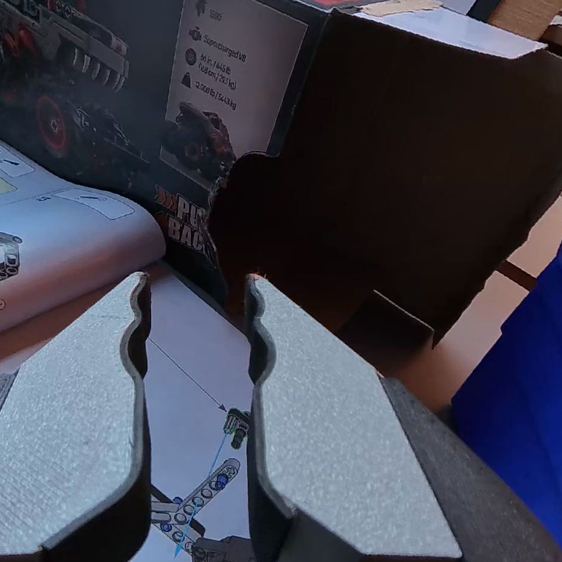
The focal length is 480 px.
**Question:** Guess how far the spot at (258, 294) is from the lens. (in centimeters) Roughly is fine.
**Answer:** about 12 centimetres

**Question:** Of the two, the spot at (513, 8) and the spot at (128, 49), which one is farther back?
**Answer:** the spot at (513, 8)

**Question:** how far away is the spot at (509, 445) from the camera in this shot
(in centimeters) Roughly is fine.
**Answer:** about 20 centimetres

